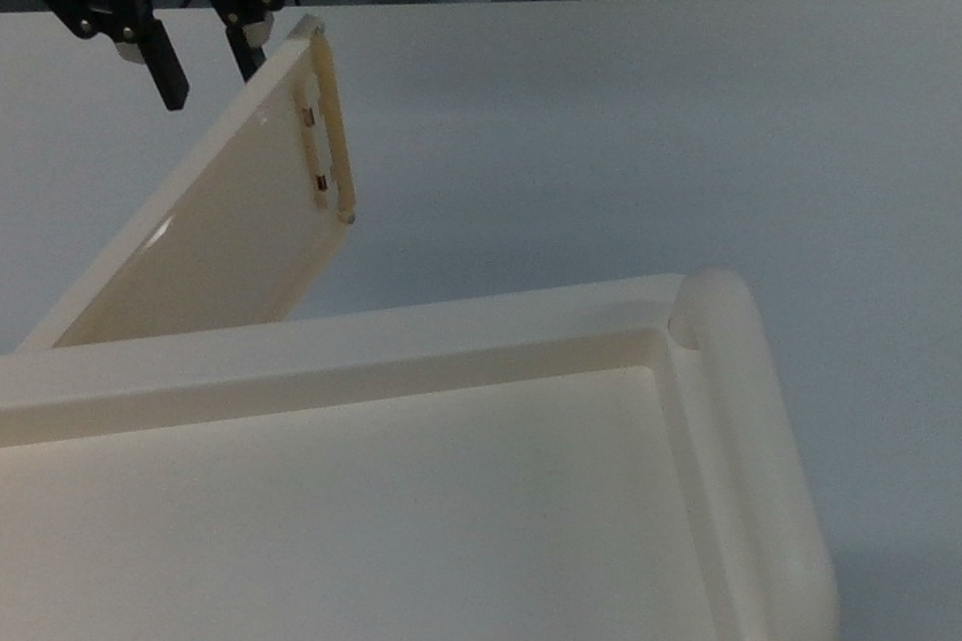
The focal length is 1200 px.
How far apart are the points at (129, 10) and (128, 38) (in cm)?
1.4
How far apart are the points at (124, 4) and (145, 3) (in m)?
0.023
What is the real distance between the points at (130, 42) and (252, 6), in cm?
6.1
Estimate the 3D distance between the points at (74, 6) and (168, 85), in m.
0.053
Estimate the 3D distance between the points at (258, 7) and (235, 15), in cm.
1.1
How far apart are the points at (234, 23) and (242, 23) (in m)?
0.004
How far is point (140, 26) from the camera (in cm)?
55.0
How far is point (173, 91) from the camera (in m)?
0.580
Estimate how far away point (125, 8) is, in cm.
54.0
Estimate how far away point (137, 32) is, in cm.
54.9
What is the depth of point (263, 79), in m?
0.572
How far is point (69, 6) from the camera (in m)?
0.540
